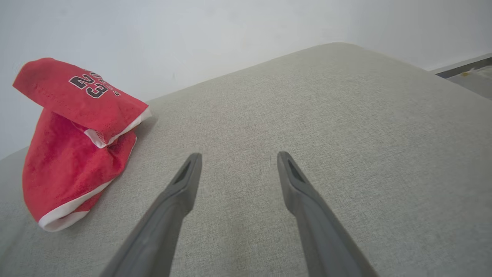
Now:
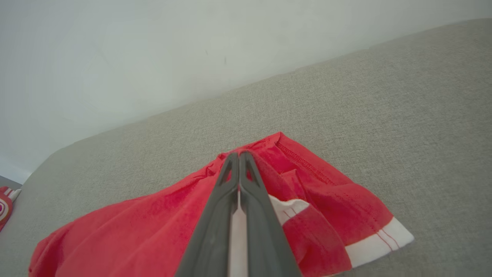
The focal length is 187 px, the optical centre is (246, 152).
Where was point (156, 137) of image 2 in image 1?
hidden
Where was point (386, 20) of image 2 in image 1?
[280, 51]
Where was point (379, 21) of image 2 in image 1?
[276, 51]
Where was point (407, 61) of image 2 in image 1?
[275, 63]
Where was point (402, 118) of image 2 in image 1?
[262, 83]
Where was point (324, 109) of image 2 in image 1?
[226, 86]
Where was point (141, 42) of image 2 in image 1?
[102, 55]
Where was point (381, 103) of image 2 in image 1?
[255, 79]
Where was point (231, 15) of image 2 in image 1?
[175, 41]
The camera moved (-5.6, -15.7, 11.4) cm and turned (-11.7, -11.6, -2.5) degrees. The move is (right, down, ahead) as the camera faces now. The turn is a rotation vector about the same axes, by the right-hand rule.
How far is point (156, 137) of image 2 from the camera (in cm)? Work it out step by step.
In image 1: hidden, so can't triangulate
Depth by eye ≈ 34.5 cm
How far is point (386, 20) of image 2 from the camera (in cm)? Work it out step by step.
In image 1: (280, 51)
Lens distortion: too large to triangulate
Depth by eye ≈ 37.7 cm
